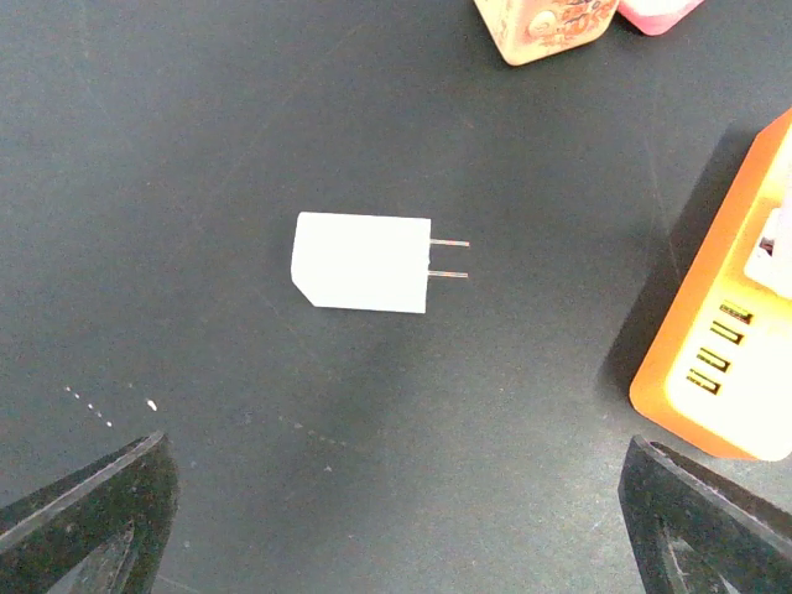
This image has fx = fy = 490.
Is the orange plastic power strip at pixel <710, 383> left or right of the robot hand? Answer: Right
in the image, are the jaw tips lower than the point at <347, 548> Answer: No
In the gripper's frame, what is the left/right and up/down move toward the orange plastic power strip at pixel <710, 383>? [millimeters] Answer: Right by 116 millimeters, then down by 35 millimeters
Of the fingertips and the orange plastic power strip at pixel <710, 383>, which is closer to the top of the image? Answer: The orange plastic power strip at pixel <710, 383>
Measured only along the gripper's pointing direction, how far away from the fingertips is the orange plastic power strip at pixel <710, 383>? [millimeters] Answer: 79 millimeters
